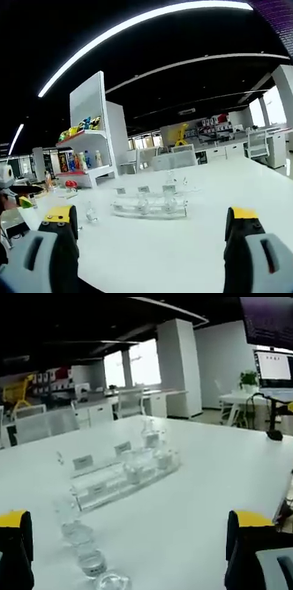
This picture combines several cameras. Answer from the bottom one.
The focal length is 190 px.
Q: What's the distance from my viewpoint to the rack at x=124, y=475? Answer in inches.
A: 18.9 inches from the camera.
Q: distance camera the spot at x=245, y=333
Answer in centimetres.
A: 383.5 centimetres.
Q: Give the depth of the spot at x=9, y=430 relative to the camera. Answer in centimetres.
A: I'd estimate 203.3 centimetres.
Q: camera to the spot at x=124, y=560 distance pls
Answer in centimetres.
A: Close to 27.3 centimetres.
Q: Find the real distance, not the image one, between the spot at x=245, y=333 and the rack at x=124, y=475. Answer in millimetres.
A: I get 5211 millimetres.
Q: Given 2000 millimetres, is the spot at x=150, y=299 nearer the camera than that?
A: No.
